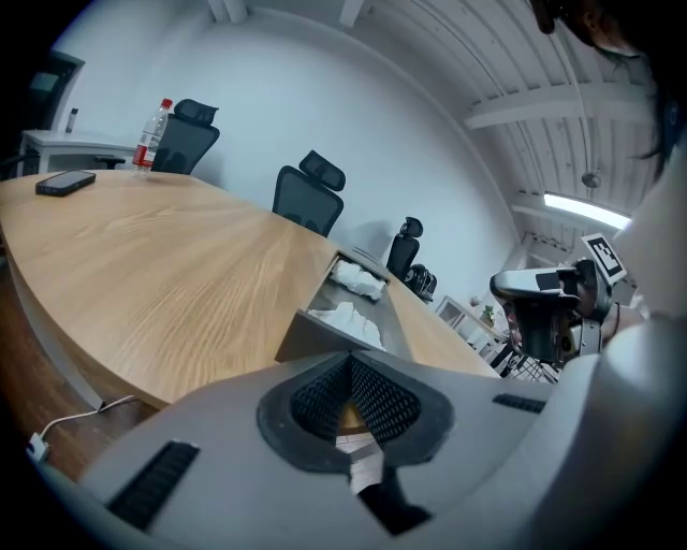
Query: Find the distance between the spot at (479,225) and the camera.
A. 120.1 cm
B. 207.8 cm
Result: B
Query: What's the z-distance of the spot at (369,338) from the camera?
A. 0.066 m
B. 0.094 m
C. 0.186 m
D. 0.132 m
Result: C
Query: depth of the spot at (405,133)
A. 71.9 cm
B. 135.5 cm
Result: B
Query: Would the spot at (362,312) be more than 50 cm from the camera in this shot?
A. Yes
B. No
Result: B
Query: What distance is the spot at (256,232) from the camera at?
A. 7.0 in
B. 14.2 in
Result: B
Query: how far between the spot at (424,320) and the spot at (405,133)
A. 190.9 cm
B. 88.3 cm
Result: A
